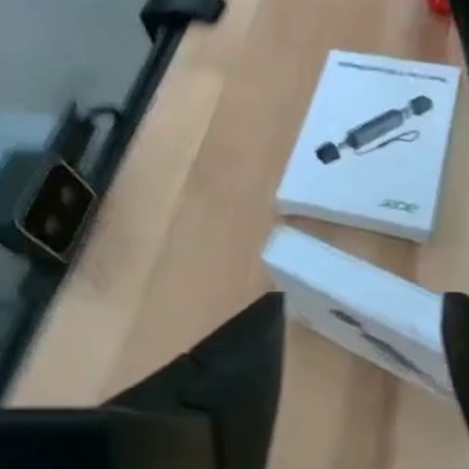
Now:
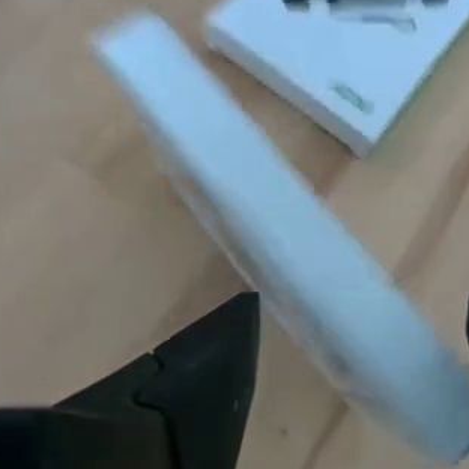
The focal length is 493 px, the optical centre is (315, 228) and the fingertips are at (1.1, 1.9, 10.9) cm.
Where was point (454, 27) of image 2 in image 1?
[447, 121]
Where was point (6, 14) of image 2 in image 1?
[145, 255]
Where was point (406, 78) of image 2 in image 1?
[430, 174]
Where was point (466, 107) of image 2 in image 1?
out of view
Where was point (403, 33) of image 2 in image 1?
[412, 142]
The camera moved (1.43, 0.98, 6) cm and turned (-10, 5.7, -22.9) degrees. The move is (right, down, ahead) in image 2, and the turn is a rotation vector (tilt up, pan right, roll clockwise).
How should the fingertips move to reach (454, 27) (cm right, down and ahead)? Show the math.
Match in image 1: (447, 121)
Lens distortion: small
Without the rotation = (447, 121) rotated by (10, -5.7, 22.9) degrees = (450, 86)
Shift in y = 86 − 27 = 59 px
Pixels from centre = 86 − 228 = -142 px
Depth = (focal length × move down − pixels from centre × move ahead) / shift = (493 × 0.98 − (-142) × 6) / 59 = (483.14 − (-852)) / 59 = 1335.14 / 59 = 22.6 cm
Right of the camera = (x − centre x) × depth / focal length = (454 − 315) × 22.6 / 493 = 6.4 cm
Down from the camera = (y − centre y) × depth / focal length = (27 − 228) × 22.6 / 493 = -9.2 cm
Offset = (right, down, depth) − fingertips = (6.4, -9.2, 22.6) − (1.1, 1.9, 10.9) = (5.3, -11.1, 11.7) cm
Between the fingers? no
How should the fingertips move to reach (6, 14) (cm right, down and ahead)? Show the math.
Match in image 1: (145, 255)
Lens distortion: small
Without the rotation = (145, 255) rotated by (10, -5.7, 22.9) degrees = (106, 87)
Shift in x = 106 − 6 = 100 px
Pixels from centre = 106 − 315 = -209 px
Depth = (focal length × move right − pixels from centre × move ahead) / shift = (493 × 1.43 − (-209) × 6) / 100 = (704.99 − (-1254)) / 100 = 1958.99 / 100 = 19.6 cm
Right of the camera ≈ -12.5 cm
Down from the camera ≈ -8.6 cm
Offset = (right, down, depth) − fingertips = (-12.5, -8.6, 19.6) − (1.1, 1.9, 10.9) = (-13.6, -10.5, 8.7) cm
Between the fingers? no
